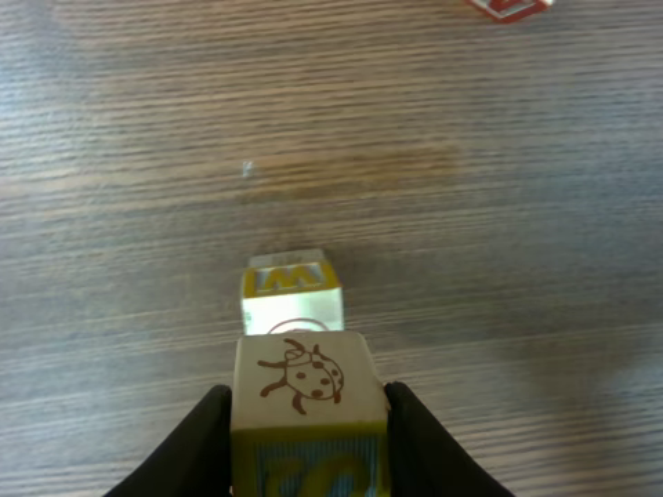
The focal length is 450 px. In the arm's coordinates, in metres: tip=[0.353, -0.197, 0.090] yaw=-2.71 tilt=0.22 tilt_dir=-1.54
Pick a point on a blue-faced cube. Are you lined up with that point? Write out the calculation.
Blue-faced cube: at (311, 406)
Going straight down, the gripper lands at: (306, 408)
Offset right in the image ≈ -0.001 m
Offset up in the image ≈ 0.008 m
Image right, in the arm's axes = (cos(yaw), sin(yaw)) = (cos(-2.71), sin(-2.71)) = (-0.908, -0.418)
Image up, in the arm's axes = (-sin(yaw), cos(yaw)) = (0.418, -0.908)
Move = offset right * image right + offset up * image up = -0.001 * (-0.908, -0.418) + 0.008 * (0.418, -0.908) = (0.004, -0.007) m
Goal = tip + move = (0.353, -0.197) + (0.004, -0.007) = (0.357, -0.204) m
Length of the move = sqrt(0.004^2 + (-0.007)^2) = 0.008 m
Lined up (within 0.02 m)? 0.008 < 0.02, so yes
